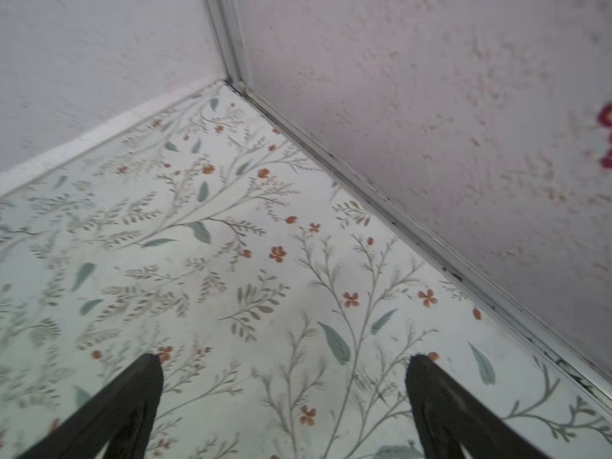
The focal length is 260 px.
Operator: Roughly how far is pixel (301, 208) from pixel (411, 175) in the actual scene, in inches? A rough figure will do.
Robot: 5 in
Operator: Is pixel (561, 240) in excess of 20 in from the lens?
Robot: no
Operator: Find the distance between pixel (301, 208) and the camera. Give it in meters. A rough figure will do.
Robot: 0.28 m
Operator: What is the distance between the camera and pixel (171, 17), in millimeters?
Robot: 366 mm
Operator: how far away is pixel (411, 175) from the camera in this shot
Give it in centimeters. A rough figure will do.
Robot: 27 cm
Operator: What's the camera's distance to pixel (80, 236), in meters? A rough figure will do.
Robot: 0.28 m
